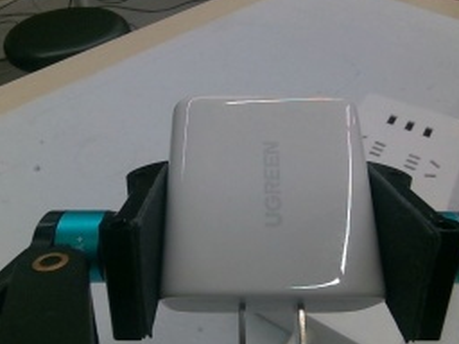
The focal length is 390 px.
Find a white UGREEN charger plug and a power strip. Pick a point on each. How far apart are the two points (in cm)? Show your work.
White UGREEN charger plug: pixel (273, 237), depth ≈ 9.0 cm
Power strip: pixel (415, 138), depth ≈ 29.3 cm
Offset in the image plane ≈ 13.9 cm
Depth offset = 29.3 - 9.0 = 20.3 cm
Distance = sqrt(offset in the image plane^2 + depth offset^2) = sqrt(13.9^2 + 20.3^2) = 24.6 cm
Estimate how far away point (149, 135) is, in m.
0.339
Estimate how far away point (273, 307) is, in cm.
9.0
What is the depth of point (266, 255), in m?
0.088
